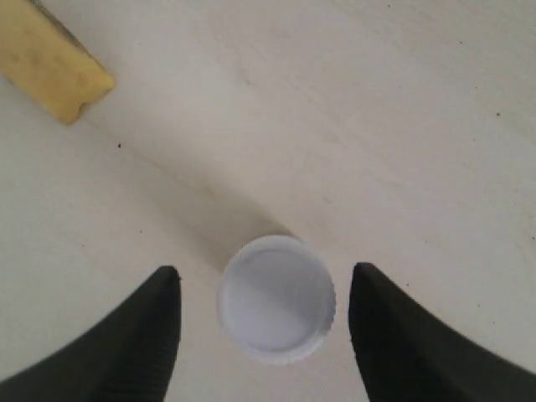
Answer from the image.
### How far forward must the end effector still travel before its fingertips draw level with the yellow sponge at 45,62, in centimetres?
about 10 centimetres

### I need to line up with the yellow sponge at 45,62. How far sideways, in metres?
0.10 metres to the left

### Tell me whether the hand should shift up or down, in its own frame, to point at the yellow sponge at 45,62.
up

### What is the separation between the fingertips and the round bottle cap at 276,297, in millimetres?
about 5 millimetres

